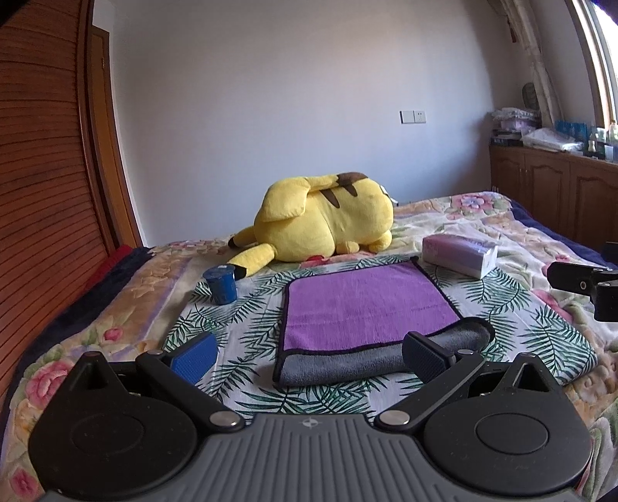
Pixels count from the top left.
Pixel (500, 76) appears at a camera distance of 1.358 m.
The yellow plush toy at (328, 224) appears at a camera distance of 0.739 m.
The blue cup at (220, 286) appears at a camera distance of 0.537 m.
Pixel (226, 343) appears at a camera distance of 0.434 m.
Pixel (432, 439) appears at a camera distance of 0.051 m.
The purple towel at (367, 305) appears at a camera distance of 0.476 m.
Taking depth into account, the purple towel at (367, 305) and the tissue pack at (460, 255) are 0.225 m apart.
